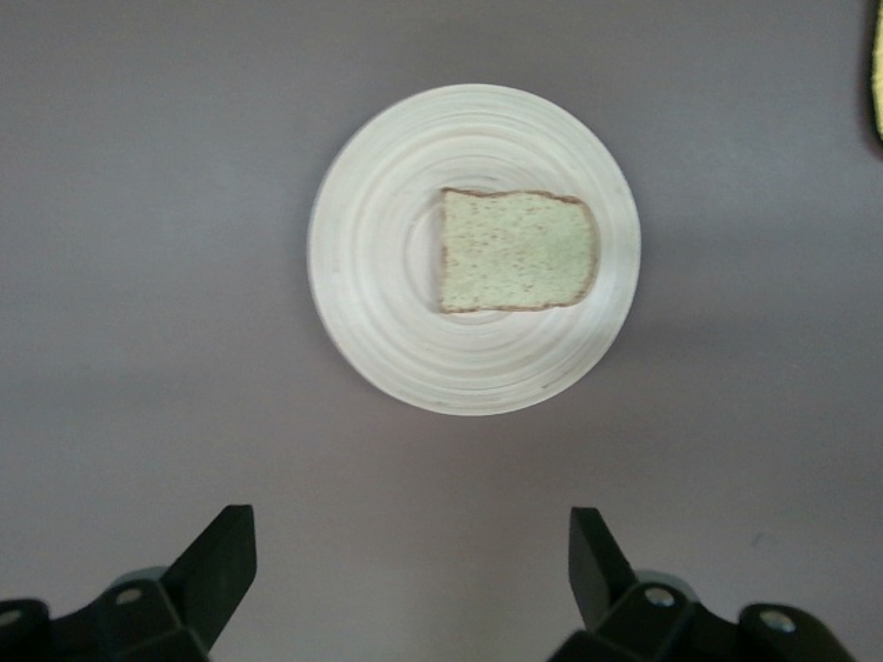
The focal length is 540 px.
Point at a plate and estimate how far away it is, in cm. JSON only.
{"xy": [461, 137], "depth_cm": 48.6}
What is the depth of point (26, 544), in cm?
59.3
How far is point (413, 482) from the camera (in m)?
0.58
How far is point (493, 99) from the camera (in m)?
0.48
